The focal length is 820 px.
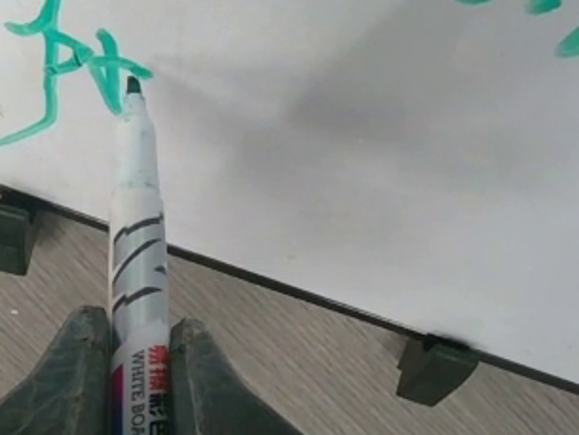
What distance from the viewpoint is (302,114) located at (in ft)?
0.595

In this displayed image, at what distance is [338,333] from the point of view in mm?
288

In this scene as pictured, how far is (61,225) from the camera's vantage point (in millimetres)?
281

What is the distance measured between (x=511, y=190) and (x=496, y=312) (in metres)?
0.058

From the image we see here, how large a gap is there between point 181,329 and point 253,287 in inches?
6.08

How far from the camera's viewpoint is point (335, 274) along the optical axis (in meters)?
0.241

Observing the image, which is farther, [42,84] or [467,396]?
[467,396]

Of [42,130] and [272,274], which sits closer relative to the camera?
[42,130]

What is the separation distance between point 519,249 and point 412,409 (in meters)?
0.107

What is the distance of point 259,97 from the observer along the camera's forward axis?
7.08 inches

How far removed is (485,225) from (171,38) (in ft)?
0.277

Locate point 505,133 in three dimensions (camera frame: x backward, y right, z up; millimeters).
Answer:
(-170, 42, 16)

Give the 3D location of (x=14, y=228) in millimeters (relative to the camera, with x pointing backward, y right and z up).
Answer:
(-245, -85, -4)

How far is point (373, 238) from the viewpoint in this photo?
0.218m

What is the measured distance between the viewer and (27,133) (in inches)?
8.60

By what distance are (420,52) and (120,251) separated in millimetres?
66

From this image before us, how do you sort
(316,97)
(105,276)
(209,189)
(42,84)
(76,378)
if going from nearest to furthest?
(76,378) → (316,97) → (42,84) → (209,189) → (105,276)

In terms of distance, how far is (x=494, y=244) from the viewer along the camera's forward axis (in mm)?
206

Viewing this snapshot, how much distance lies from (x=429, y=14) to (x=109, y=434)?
3.50 inches

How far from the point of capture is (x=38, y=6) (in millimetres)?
172

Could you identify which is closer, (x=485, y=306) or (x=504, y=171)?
(x=504, y=171)

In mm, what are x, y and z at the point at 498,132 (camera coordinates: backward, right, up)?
(-170, 40, 17)

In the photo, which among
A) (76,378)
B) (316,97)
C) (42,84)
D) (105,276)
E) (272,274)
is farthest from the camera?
(105,276)
